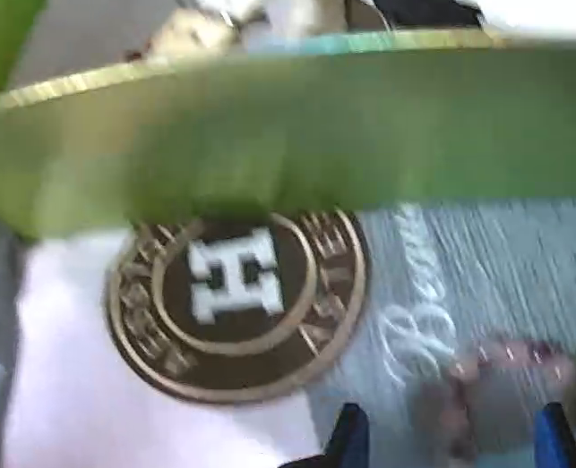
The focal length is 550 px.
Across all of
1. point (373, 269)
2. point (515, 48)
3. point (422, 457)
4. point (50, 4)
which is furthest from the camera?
point (50, 4)

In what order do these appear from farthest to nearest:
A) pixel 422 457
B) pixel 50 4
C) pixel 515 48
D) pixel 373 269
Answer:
pixel 50 4 → pixel 373 269 → pixel 422 457 → pixel 515 48

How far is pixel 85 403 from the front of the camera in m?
0.157

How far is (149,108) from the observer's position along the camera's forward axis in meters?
0.128

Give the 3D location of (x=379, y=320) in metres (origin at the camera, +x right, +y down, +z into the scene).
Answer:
(0.026, 0.025, 0.155)

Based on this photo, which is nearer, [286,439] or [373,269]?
[286,439]

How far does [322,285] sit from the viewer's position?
0.535 feet

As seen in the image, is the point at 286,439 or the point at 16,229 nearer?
the point at 286,439

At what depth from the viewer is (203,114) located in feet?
0.430

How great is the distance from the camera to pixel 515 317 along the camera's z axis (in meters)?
0.148

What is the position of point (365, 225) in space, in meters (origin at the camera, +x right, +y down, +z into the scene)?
(0.024, -0.003, 0.170)

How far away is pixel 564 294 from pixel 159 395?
12.4 cm

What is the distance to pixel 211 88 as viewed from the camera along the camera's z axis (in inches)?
4.82

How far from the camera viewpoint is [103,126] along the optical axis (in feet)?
0.440

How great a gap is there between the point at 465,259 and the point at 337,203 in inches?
1.69

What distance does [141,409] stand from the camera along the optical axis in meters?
0.152

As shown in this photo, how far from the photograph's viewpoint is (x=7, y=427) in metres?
0.158

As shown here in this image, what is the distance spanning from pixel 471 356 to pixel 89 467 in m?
0.118

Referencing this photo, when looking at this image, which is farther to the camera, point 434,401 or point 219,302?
point 219,302

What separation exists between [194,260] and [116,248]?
3.0 cm

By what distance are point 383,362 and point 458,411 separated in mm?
25

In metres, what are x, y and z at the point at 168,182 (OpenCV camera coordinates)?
(-0.035, -0.015, 0.158)

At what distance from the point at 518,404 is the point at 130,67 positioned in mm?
131
